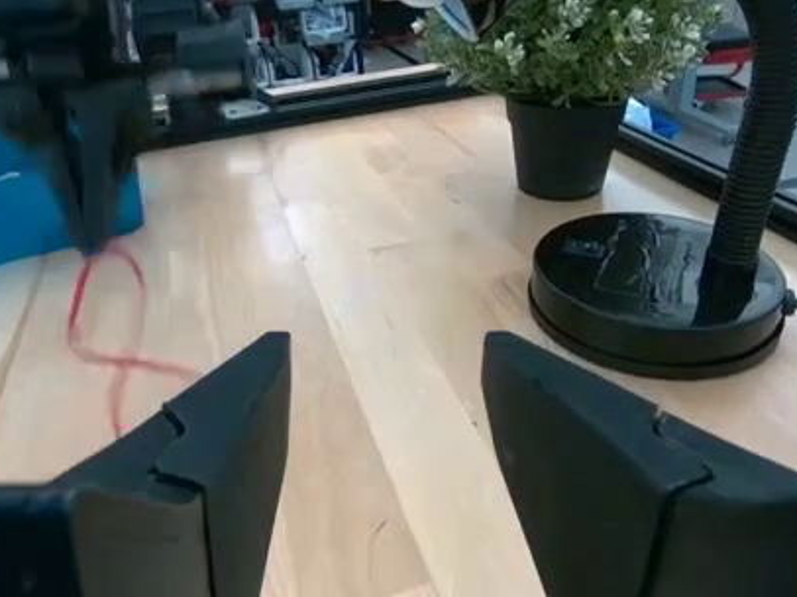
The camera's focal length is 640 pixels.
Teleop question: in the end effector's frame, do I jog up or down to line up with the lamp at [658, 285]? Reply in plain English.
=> In the gripper's frame, the vertical direction toward the lamp at [658, 285] is down.
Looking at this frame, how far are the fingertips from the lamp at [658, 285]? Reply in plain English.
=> The distance from the fingertips to the lamp at [658, 285] is 0.265 m.
